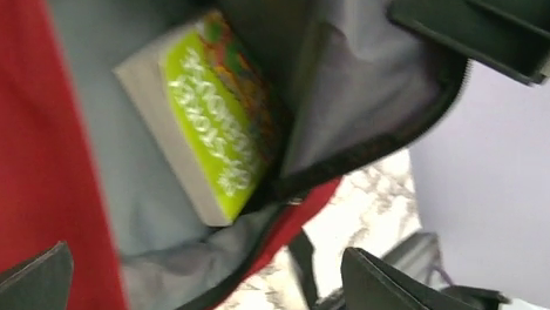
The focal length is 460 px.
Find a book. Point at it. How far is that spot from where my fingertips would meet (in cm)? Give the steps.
Where the fingertips would meet: at (205, 257), depth ≈ 14.9 cm
Book: at (205, 102), depth ≈ 31.5 cm
Forward = object depth - fingertip depth = 31.5 - 14.9 = 16.6 cm
Right of the fingertips ≈ -0.8 cm
Down from the fingertips ≈ -8.5 cm
Distance = sqrt(forward^2 + right^2 + down^2) = sqrt(16.6^2 + (-0.8)^2 + (-8.5)^2) = 18.7 cm
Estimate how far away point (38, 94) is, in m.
0.192
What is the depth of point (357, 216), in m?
0.583
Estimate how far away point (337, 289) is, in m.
0.523
